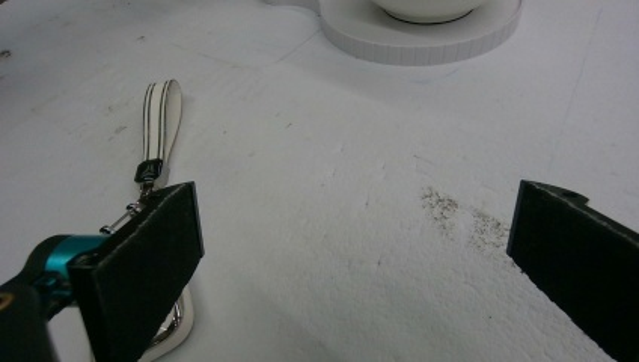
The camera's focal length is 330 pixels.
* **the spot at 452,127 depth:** 19.7 cm
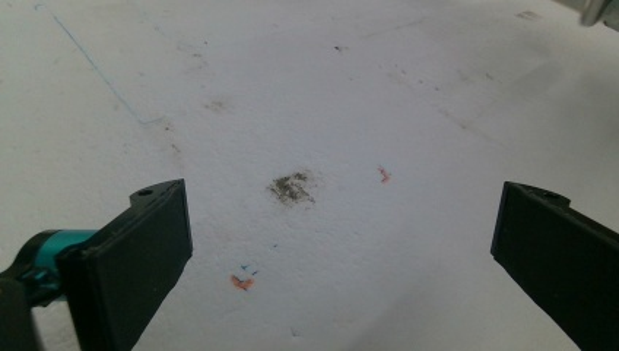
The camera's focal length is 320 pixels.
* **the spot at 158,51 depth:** 21.8 cm
